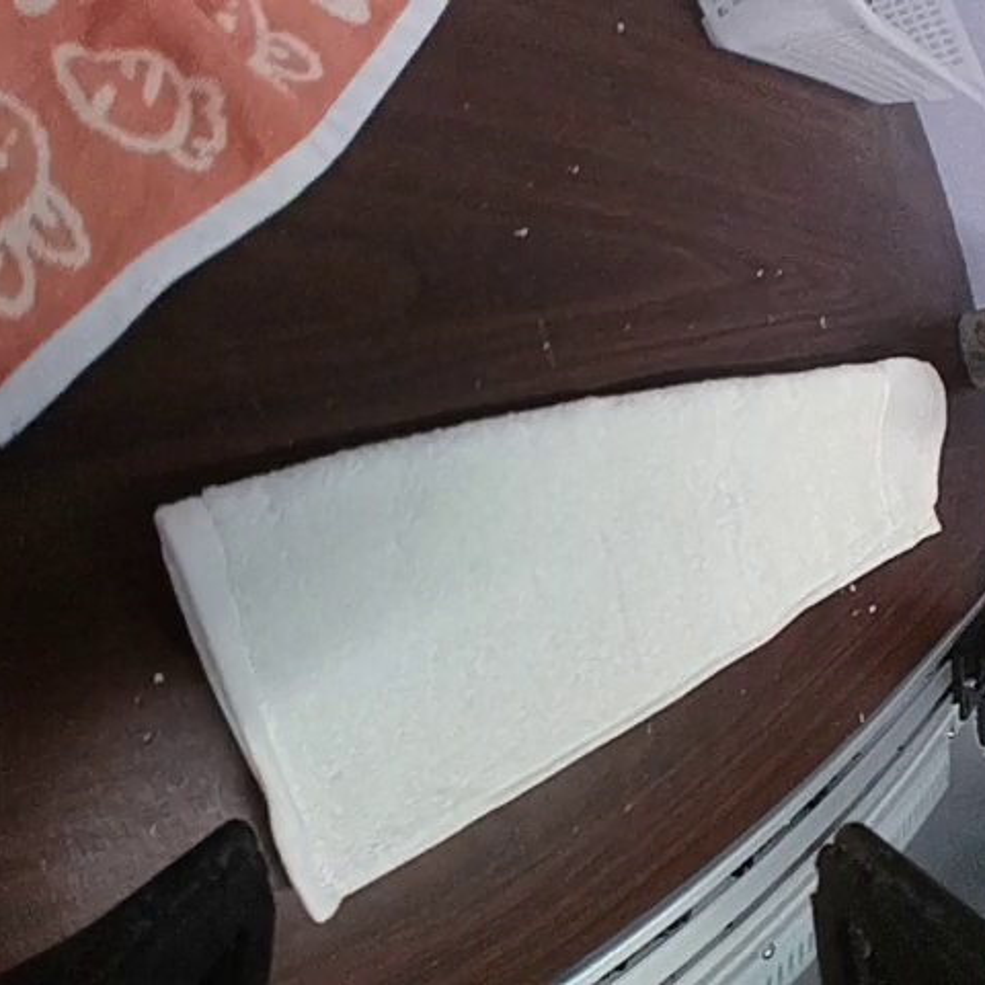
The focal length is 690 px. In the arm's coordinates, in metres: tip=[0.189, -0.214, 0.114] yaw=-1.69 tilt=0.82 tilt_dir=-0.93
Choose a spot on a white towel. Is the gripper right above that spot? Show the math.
White towel: at (429, 616)
Going straight down, the gripper lands at: (302, 731)
Offset right in the picture ~ 0.040 m
Offset up in the picture ~ 0.033 m
Picture right, in the arm's axes = (cos(yaw), sin(yaw)) = (cos(-1.69), sin(-1.69)) = (-0.119, -0.993)
Picture up, in the arm's axes = (-sin(yaw), cos(yaw)) = (0.993, -0.119)
Move = offset right * picture right + offset up * picture up = 0.040 * (-0.119, -0.993) + 0.033 * (0.993, -0.119) = (0.028, -0.044) m
Goal = tip + move = (0.189, -0.214) + (0.028, -0.044) = (0.217, -0.258) m
Distance to move = sqrt(0.028**2 + (-0.044)**2) = 0.052 m
Lined up (within 0.02 m)? 0.052 >= 0.02, so no
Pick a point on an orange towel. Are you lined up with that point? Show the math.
Orange towel: at (130, 134)
Going straight down, the gripper lands at: (302, 731)
Offset right in the picture ~ -0.067 m
Offset up in the picture ~ 0.165 m
Picture right, in the arm's axes = (cos(yaw), sin(yaw)) = (cos(-1.69), sin(-1.69)) = (-0.119, -0.993)
Picture up, in the arm's axes = (-sin(yaw), cos(yaw)) = (0.993, -0.119)
Move = offset right * picture right + offset up * picture up = -0.067 * (-0.119, -0.993) + 0.165 * (0.993, -0.119) = (0.172, 0.047) m
Goal = tip + move = (0.189, -0.214) + (0.172, 0.047) = (0.361, -0.167) m
Distance to move = sqrt(0.172**2 + 0.047**2) = 0.178 m
Lined up (within 0.02 m)? 0.178 >= 0.02, so no
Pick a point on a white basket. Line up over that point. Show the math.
White basket: at (881, 50)
Going straight down, the gripper lands at: (302, 731)
Offset right in the picture ~ 0.274 m
Offset up in the picture ~ 0.349 m
Picture right, in the arm's axes = (cos(yaw), sin(yaw)) = (cos(-1.69), sin(-1.69)) = (-0.119, -0.993)
Picture up, in the arm's axes = (-sin(yaw), cos(yaw)) = (0.993, -0.119)
Move = offset right * picture right + offset up * picture up = 0.274 * (-0.119, -0.993) + 0.349 * (0.993, -0.119) = (0.314, -0.314) m
Goal = tip + move = (0.189, -0.214) + (0.314, -0.314) = (0.503, -0.528) m
Distance to move = sqrt(0.314**2 + (-0.314)**2) = 0.444 m
Lined up before moving (within 0.02 m)? 0.444 >= 0.02, so no
